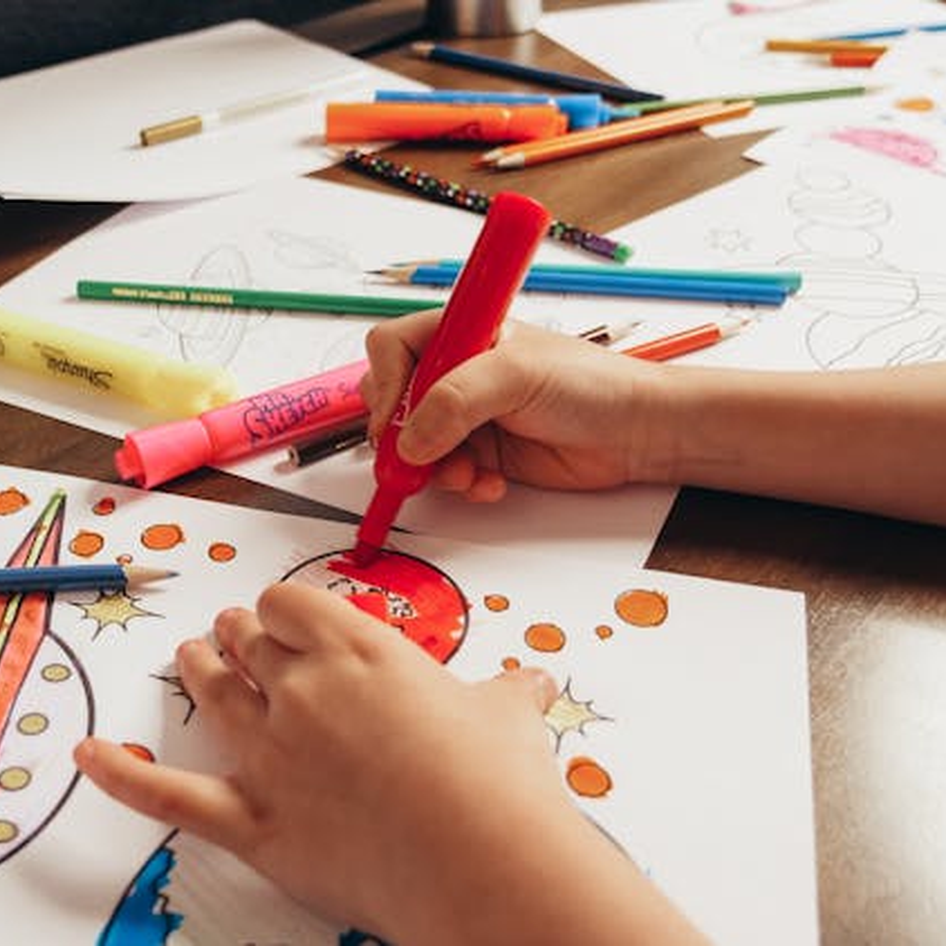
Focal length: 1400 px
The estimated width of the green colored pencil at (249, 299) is 7 millimetres.
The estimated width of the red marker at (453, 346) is 17 millimetres.
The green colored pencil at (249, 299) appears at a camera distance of 522 millimetres.
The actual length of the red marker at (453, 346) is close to 120 millimetres.
